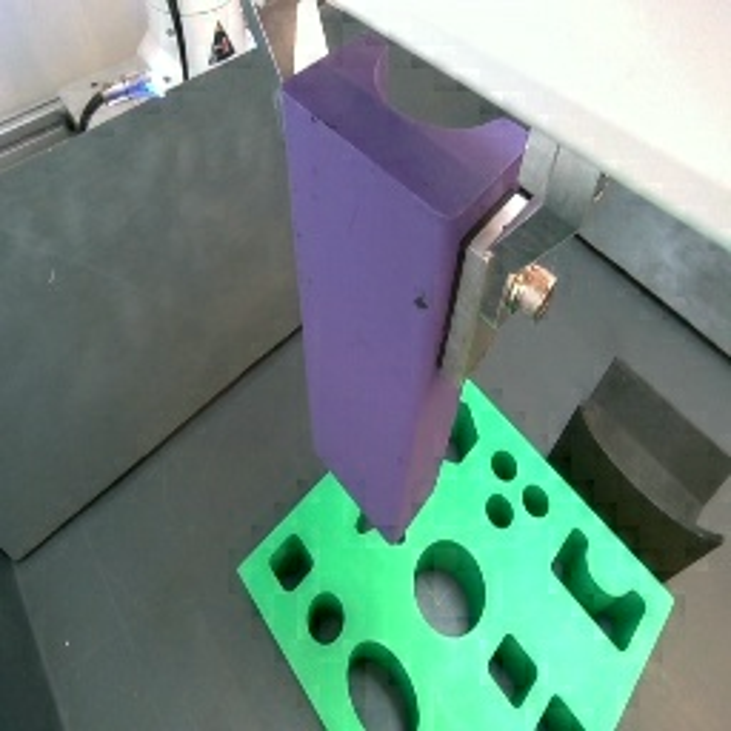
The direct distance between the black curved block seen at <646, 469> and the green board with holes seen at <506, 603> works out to 19.8 cm.
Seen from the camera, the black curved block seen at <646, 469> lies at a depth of 41.0 cm.
